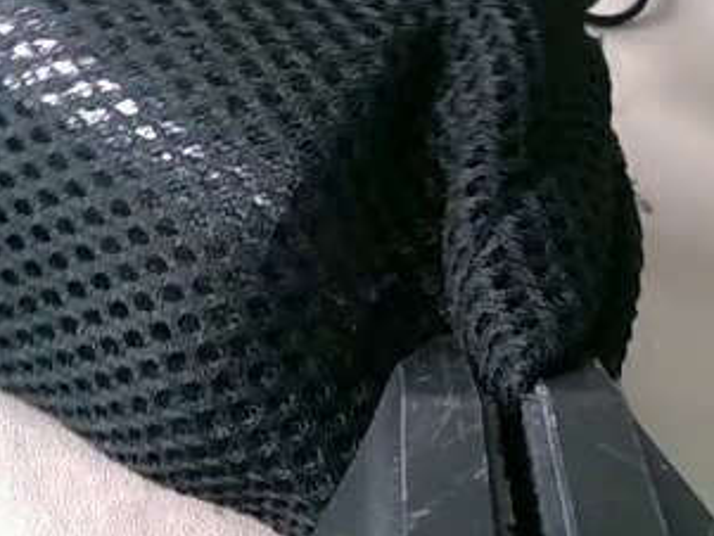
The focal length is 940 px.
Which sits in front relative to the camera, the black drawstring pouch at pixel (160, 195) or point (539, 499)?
Point (539, 499)
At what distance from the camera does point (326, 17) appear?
10.6 centimeters
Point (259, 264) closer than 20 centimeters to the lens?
Yes
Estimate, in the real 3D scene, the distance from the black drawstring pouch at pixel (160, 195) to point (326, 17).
2.8 centimeters
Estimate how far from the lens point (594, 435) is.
7.2 centimeters
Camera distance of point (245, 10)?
10.6 centimeters
